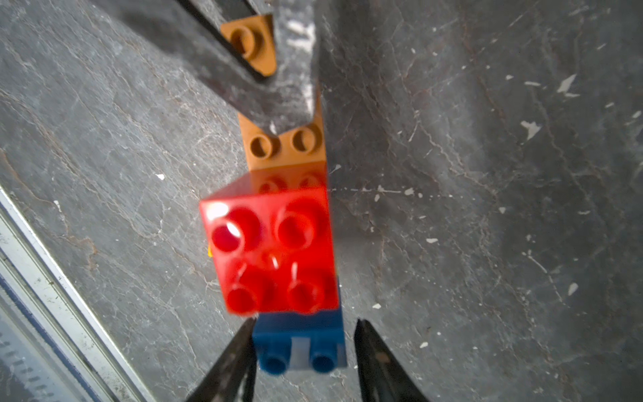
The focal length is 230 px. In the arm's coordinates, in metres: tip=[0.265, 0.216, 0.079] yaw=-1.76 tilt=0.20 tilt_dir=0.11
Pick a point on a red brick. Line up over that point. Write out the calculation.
Red brick: pixel (275, 251)
Where the gripper would land: (310, 330)
Gap right in the image ~ -0.008 m
Gap up in the image ~ 0.047 m
Image right, in the arm's axes = (cos(yaw), sin(yaw)) = (cos(-1.76), sin(-1.76)) = (-0.188, -0.982)
Image up, in the arm's axes = (-sin(yaw), cos(yaw)) = (0.982, -0.188)
Move = gap right * image right + gap up * image up = -0.008 * (-0.188, -0.982) + 0.047 * (0.982, -0.188) = (0.048, -0.001) m
Goal = tip + move = (0.265, 0.216) + (0.048, -0.001) = (0.313, 0.215) m
Length of the move = sqrt(0.048**2 + (-0.001)**2) = 0.048 m
Lined up before moving (within 0.02 m)? 0.048 >= 0.02, so no
